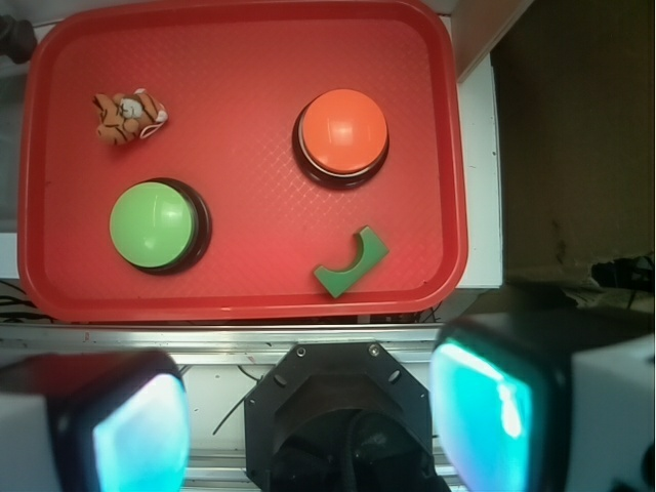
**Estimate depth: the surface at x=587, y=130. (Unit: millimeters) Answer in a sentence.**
Relative to the camera, the surface at x=587, y=130 sits at a depth of 263mm.

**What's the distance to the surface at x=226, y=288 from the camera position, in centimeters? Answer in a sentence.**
The surface at x=226, y=288 has a depth from the camera of 30.6cm.

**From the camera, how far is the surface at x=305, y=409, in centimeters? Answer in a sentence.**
From the viewpoint of this photo, the surface at x=305, y=409 is 22.4cm away.

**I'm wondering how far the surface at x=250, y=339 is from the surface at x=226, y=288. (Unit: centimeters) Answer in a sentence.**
A straight line from the surface at x=226, y=288 to the surface at x=250, y=339 would be 5.2cm long.

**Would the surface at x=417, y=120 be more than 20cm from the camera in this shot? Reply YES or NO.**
YES

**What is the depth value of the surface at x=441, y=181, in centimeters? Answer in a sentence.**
The camera sees the surface at x=441, y=181 at a depth of 31.6cm.

